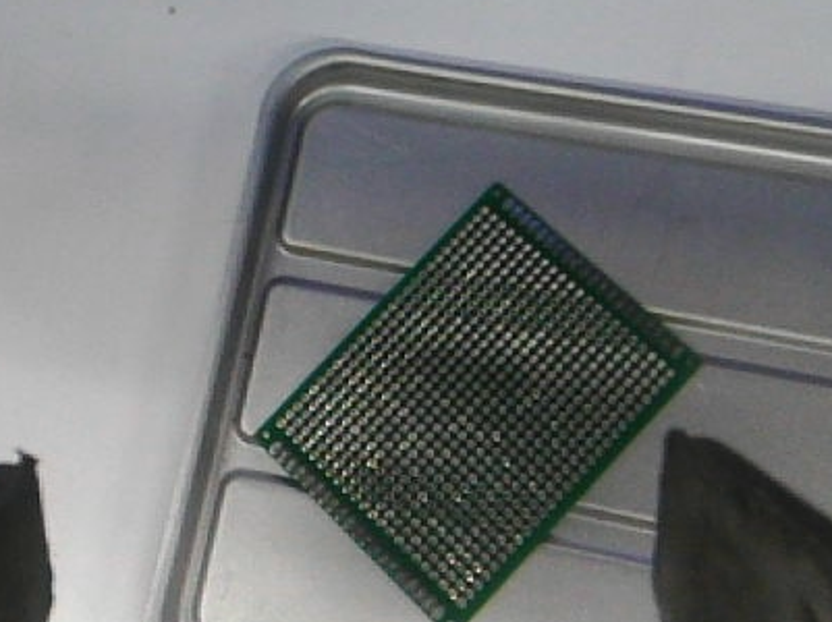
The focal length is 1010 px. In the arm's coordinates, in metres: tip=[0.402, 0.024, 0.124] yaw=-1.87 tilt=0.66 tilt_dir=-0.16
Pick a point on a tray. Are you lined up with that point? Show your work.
Tray: at (235, 457)
Spot straight below the gripper: (403, 536)
Gap right in the image ≈ -0.036 m
Gap up in the image ≈ 0.018 m
Image right, in the arm's axes = (cos(yaw), sin(yaw)) = (cos(-1.87), sin(-1.87)) = (-0.295, -0.956)
Image up, in the arm's axes = (-sin(yaw), cos(yaw)) = (0.956, -0.295)
Move = gap right × image right + gap up × image up = -0.036 × (-0.295, -0.956) + 0.018 × (0.956, -0.295) = (0.028, 0.029) m
Goal = tip + move = (0.402, 0.024) + (0.028, 0.029) = (0.430, 0.053) m
Length of the move = √(0.028² + 0.029²) = 0.040 m
Lined up (within 0.02 m)? 0.040 ≥ 0.02, so no
